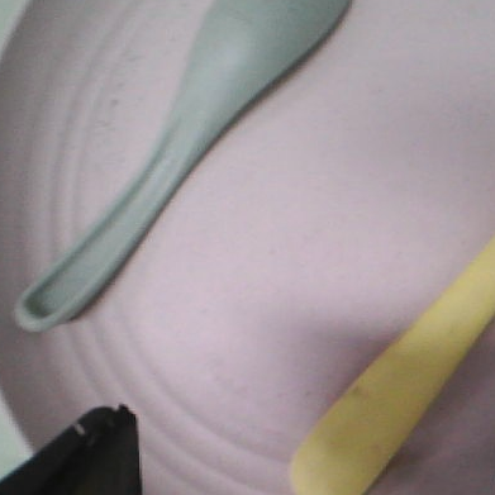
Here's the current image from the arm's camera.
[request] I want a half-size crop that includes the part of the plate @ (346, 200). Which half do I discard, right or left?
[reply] Left.
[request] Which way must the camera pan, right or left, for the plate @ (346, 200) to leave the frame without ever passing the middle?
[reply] Left.
